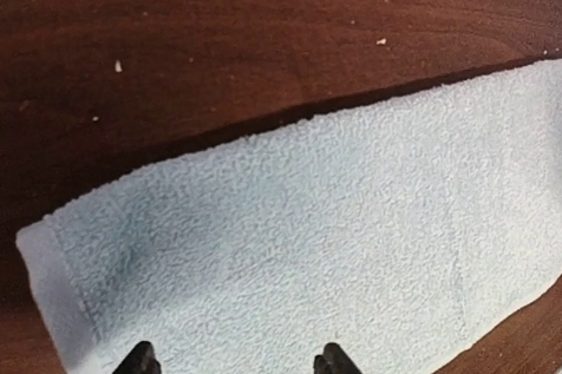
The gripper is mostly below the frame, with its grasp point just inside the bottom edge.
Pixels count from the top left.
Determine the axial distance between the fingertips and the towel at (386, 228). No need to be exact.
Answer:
approx. 8 cm
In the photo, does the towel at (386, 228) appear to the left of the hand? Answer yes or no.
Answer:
no
